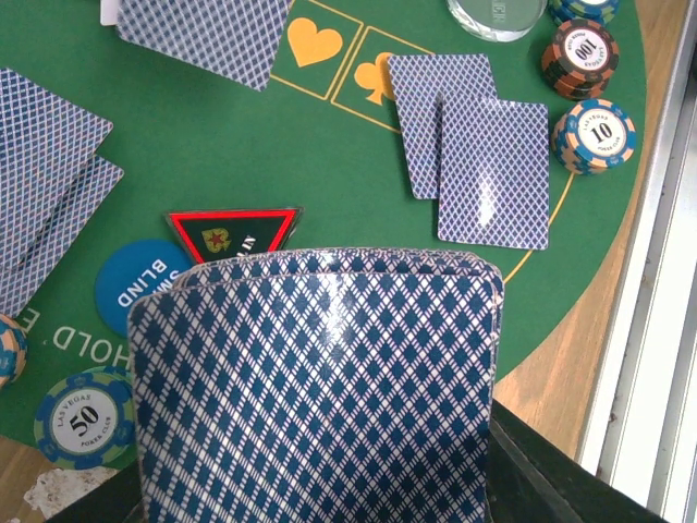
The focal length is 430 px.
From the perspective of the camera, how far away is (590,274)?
232 mm

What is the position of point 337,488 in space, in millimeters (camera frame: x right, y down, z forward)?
(-2, 35, 67)

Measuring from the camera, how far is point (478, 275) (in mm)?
69

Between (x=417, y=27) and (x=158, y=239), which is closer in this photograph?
(x=158, y=239)

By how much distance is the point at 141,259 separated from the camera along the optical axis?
0.670 feet

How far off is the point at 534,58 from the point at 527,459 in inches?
10.14

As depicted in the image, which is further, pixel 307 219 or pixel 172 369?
pixel 307 219

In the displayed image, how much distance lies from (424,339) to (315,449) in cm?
2.4

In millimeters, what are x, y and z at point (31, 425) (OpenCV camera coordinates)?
(-142, 72, 190)

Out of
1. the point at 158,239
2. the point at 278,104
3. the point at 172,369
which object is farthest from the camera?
the point at 278,104

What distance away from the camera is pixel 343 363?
0.067 m

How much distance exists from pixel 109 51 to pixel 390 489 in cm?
25.5

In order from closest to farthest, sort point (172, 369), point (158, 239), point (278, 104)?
1. point (172, 369)
2. point (158, 239)
3. point (278, 104)

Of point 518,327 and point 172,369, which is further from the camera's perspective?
point 518,327

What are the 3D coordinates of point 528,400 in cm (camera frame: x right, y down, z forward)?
(9.3, 6.9, 21.8)

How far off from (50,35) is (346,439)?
0.267m

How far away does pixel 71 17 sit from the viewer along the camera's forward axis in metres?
0.226

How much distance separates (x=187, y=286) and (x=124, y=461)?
6.79 inches

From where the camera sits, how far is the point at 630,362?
230 millimetres

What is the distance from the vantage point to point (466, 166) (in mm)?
229

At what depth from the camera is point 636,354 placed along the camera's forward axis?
230 millimetres

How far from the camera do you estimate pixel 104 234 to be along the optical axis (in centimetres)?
20.8

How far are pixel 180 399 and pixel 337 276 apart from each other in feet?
0.095
